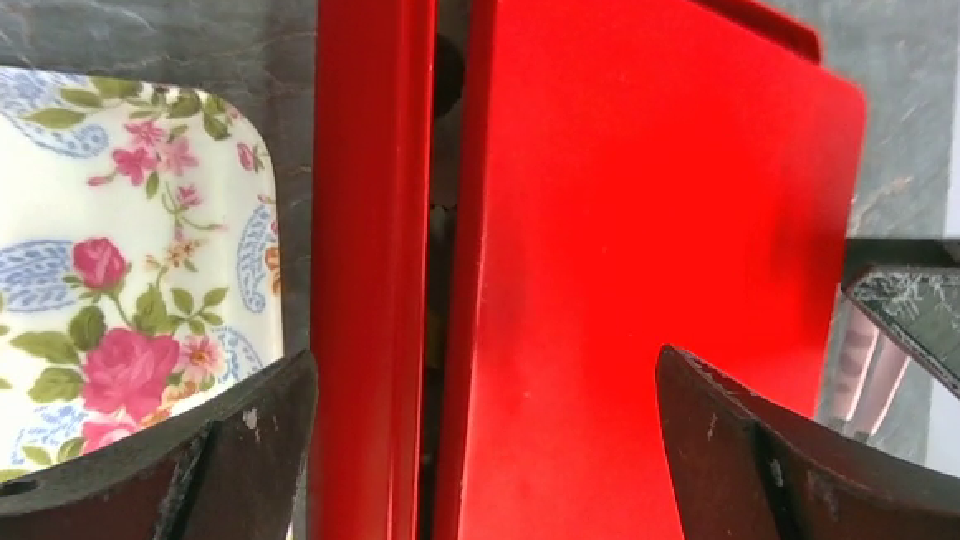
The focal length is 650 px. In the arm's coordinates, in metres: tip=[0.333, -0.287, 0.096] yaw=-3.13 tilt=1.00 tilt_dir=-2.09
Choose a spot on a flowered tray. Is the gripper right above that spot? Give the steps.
Flowered tray: at (116, 284)
Spot straight below the gripper: (430, 353)
Error right in the picture ≈ -0.063 m
Error up in the picture ≈ 0.018 m
Picture right, in the arm's axes = (cos(yaw), sin(yaw)) = (cos(-3.13), sin(-3.13)) = (-1.000, -0.012)
Picture up, in the arm's axes = (-sin(yaw), cos(yaw)) = (0.012, -1.000)
Move = error right * picture right + error up * picture up = -0.063 * (-1.000, -0.012) + 0.018 * (0.012, -1.000) = (0.063, -0.017) m
New position = tip + move = (0.333, -0.287) + (0.063, -0.017) = (0.396, -0.304) m
Distance to move = sqrt(0.063^2 + (-0.017)^2) = 0.065 m
Lined up (within 0.02 m)? 0.065 >= 0.02, so no
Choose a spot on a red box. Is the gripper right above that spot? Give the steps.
Red box: at (666, 141)
Spot straight below the gripper: (430, 353)
Error right in the picture ≈ 0.079 m
Error up in the picture ≈ 0.060 m
Picture right, in the arm's axes = (cos(yaw), sin(yaw)) = (cos(-3.13), sin(-3.13)) = (-1.000, -0.012)
Picture up, in the arm's axes = (-sin(yaw), cos(yaw)) = (0.012, -1.000)
Move = error right * picture right + error up * picture up = 0.079 * (-1.000, -0.012) + 0.060 * (0.012, -1.000) = (-0.078, -0.061) m
New position = tip + move = (0.333, -0.287) + (-0.078, -0.061) = (0.255, -0.348) m
Distance to move = sqrt((-0.078)^2 + (-0.061)^2) = 0.099 m
Lined up (within 0.02 m)? 0.099 >= 0.02, so no
